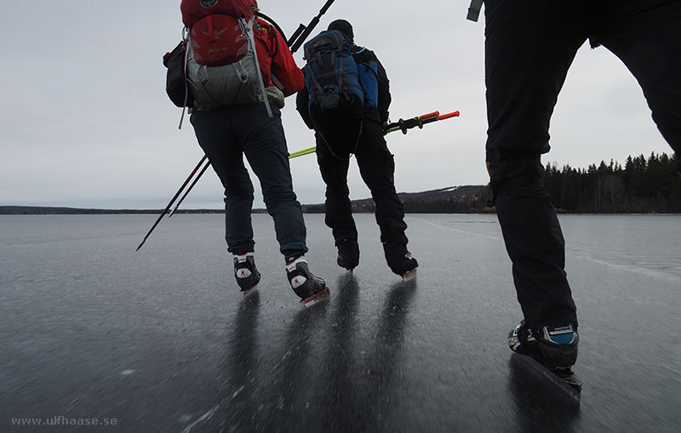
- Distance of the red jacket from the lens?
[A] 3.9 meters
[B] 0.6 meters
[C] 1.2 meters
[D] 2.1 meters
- D
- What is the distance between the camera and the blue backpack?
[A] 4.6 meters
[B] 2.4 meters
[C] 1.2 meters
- B
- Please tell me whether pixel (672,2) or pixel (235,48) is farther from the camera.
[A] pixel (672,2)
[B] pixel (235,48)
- B
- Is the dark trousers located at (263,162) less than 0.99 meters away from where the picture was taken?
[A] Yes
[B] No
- B
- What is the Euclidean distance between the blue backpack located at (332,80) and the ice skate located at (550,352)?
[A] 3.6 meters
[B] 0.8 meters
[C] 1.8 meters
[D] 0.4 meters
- C
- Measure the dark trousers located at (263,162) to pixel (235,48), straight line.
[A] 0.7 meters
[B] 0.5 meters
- B
